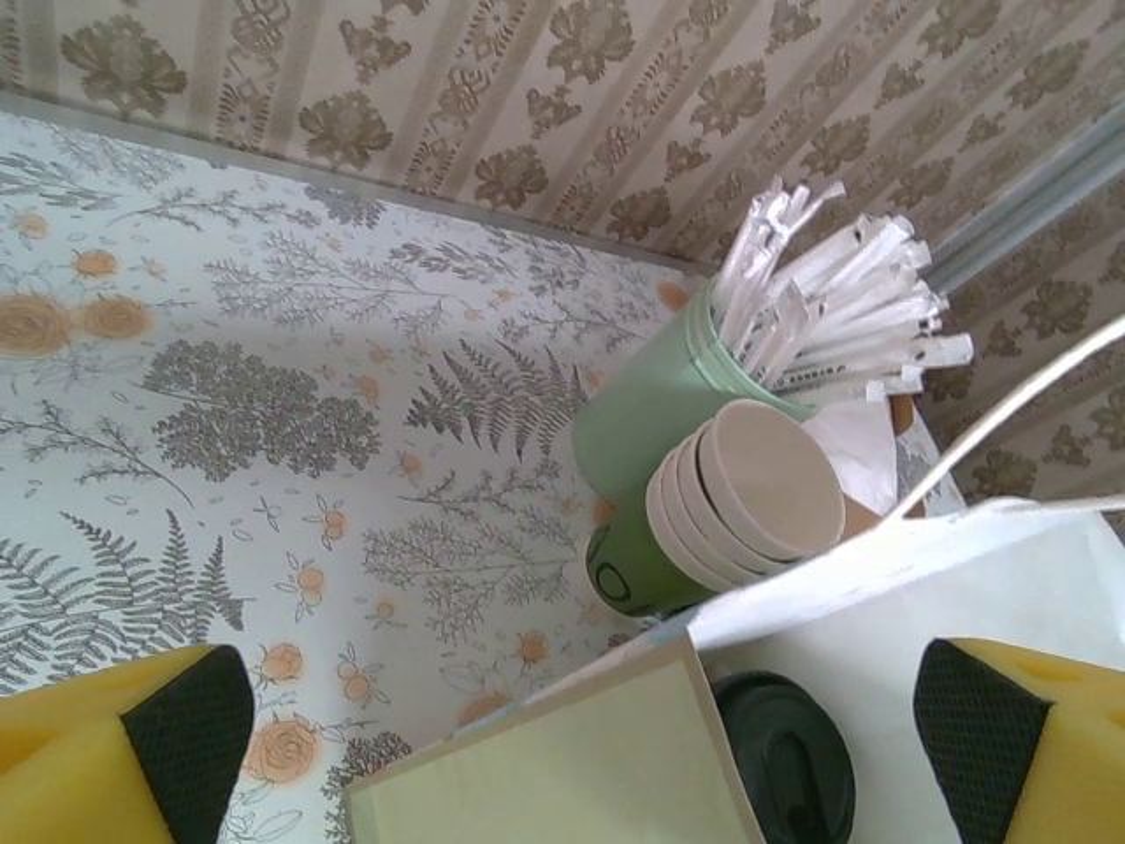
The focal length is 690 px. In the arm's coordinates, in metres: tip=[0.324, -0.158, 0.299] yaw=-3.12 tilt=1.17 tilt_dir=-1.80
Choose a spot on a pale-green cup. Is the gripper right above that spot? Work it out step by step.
Pale-green cup: pixel (660, 414)
Going straight down, the gripper lands: below the picture
Error right in the picture ≈ 0.167 m
Error up in the picture ≈ 0.232 m
Picture right, in the arm's axes = (cos(yaw), sin(yaw)) = (cos(-3.12), sin(-3.12)) = (-1.000, -0.022)
Picture up, in the arm's axes = (-sin(yaw), cos(yaw)) = (0.022, -1.000)
Move = error right · picture right + error up · picture up = 0.167 · (-1.000, -0.022) + 0.232 · (0.022, -1.000) = (-0.162, -0.236) m
New position = tip + move = (0.324, -0.158) + (-0.162, -0.236) = (0.162, -0.394) m
Distance to move = √((-0.162)² + (-0.236)²) = 0.286 m
Lined up (within 0.02 m)? 0.286 ≥ 0.02, so no
